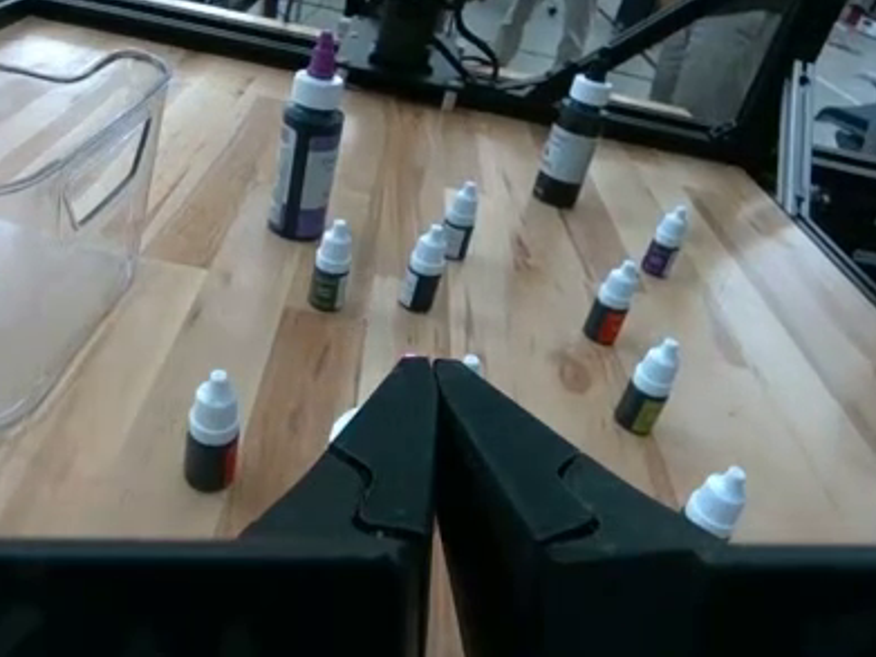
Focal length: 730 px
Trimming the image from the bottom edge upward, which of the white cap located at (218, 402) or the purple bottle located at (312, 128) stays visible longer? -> the purple bottle
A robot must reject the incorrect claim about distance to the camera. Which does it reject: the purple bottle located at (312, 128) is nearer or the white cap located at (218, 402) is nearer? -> the purple bottle is nearer
